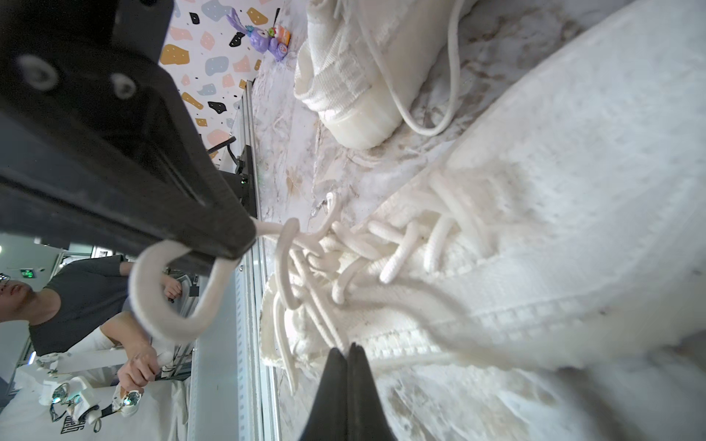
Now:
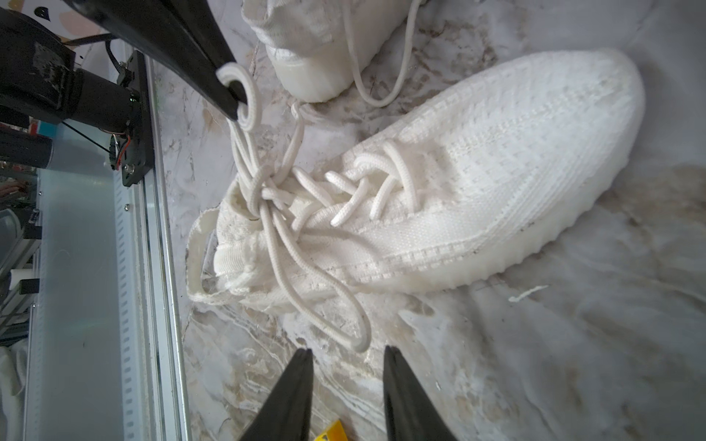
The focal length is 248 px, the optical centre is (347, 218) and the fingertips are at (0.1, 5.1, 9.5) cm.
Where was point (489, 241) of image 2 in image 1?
[628, 294]
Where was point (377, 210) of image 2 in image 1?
[431, 260]
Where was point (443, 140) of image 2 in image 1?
[513, 155]
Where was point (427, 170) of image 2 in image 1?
[499, 198]
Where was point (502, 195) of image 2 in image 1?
[634, 217]
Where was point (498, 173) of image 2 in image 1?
[618, 184]
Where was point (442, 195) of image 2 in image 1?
[524, 230]
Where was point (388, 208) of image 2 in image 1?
[446, 256]
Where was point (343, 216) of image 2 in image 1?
[391, 272]
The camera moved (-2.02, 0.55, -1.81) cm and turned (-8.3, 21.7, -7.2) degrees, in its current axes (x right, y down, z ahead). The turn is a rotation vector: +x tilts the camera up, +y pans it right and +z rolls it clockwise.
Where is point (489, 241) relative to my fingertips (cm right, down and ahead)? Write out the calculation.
Match in image 1: (628, 294)
Lens distortion: small
Without the rotation = (628, 294) rotated by (8.3, -21.7, 7.2) degrees = (462, 262)
Parallax in x = 462 − 489 = -27 px
Pixels from centre = 462 − 347 = 115 px
Depth = (focal length × move right − pixels from centre × move ahead) / parallax = (248 × (-2.02) − 115 × (-1.81)) / (-27) = (-500.96 − (-208.15)) / (-27) = -292.81 / (-27) = 10.8 cm
Right of the camera = (x − centre x) × depth / focal length = (489 − 347) × 10.8 / 248 = 6.2 cm
Down from the camera = (y − centre y) × depth / focal length = (241 − 218) × 10.8 / 248 = 1.0 cm
From the fingertips = (right, down, depth) − fingertips = (6.2, 1.0, 10.8) − (0.1, 5.1, 9.5) = (6.1, -4.1, 1.3) cm
Would closing now pinch that exact spot? no
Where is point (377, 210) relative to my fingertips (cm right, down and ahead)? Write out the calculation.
Match in image 1: (431, 260)
Lens distortion: small
Without the rotation = (431, 260) rotated by (8.3, -21.7, 7.2) degrees = (330, 226)
Parallax in x = 330 − 377 = -47 px
Pixels from centre = 330 − 347 = -17 px
Depth = (focal length × move right − pixels from centre × move ahead) / parallax = (248 × (-2.02) − (-17) × (-1.81)) / (-47) = (-500.96 − 30.77) / (-47) = -531.73 / (-47) = 11.3 cm
Right of the camera = (x − centre x) × depth / focal length = (377 − 347) × 11.3 / 248 = 1.4 cm
Down from the camera = (y − centre y) × depth / focal length = (210 − 218) × 11.3 / 248 = -0.4 cm
From the fingertips = (right, down, depth) − fingertips = (1.4, -0.4, 11.3) − (0.1, 5.1, 9.5) = (1.3, -5.5, 1.8) cm
Would closing now pinch that exact spot? no
